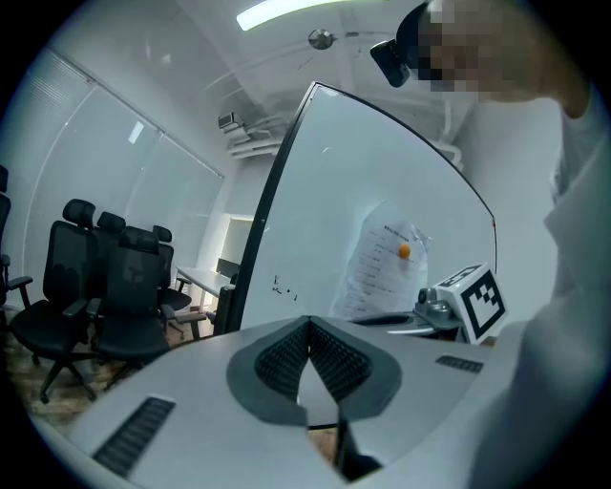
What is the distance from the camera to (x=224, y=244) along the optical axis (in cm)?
219.4

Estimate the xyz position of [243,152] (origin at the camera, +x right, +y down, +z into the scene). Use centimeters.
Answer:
(-104.7, -156.4, 208.2)

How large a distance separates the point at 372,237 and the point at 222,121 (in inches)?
110.55

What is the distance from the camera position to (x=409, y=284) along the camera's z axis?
26.0 centimetres

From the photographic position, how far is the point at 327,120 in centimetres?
26.8

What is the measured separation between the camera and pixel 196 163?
1.652 metres

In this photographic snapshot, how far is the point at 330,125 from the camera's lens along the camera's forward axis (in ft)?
0.879

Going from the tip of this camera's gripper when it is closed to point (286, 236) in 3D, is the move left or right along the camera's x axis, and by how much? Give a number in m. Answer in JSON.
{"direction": "left", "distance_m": 0.038}

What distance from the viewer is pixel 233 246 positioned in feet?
6.972

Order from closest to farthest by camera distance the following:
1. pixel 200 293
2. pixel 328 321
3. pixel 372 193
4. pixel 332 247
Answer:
pixel 328 321
pixel 332 247
pixel 372 193
pixel 200 293

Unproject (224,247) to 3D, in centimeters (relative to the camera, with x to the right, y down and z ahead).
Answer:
(-132.6, 5.1, 217.7)

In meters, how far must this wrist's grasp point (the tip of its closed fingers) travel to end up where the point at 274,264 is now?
0.125

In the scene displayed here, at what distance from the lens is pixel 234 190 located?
2.297m

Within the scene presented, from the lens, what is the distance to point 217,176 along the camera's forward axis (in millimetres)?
2038

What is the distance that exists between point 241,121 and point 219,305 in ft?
8.993

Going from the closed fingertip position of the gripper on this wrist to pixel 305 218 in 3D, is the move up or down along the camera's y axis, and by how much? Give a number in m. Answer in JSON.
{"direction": "up", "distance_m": 0.097}

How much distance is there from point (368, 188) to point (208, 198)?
2.501 metres

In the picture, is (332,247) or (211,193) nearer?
(332,247)

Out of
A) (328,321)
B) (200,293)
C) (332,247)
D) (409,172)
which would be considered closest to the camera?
(328,321)

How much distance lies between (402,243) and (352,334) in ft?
0.879

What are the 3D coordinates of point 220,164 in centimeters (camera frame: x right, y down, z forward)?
(-143.9, -134.4, 202.6)

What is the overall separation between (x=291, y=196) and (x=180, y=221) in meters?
2.260

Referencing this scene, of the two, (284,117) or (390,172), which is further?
(284,117)

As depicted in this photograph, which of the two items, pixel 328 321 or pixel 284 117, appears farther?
pixel 284 117

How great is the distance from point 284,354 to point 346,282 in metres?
0.182

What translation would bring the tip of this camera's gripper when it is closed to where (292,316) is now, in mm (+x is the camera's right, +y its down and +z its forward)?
(-29, 62, 106)

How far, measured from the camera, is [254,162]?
90.16 inches
